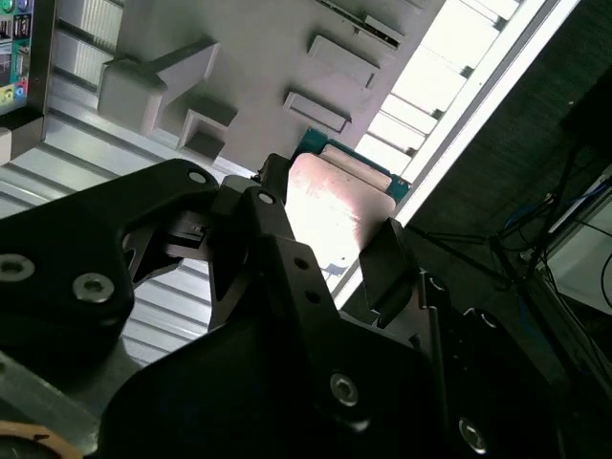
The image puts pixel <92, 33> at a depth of 0.310 metres.
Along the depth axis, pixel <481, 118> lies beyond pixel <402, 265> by 0.194 metres.
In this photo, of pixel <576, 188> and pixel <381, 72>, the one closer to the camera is pixel <381, 72>.
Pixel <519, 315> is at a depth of 1.552 metres.
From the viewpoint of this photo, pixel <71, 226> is 0.074 metres away.
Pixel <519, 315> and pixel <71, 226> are 1.786 metres apart.
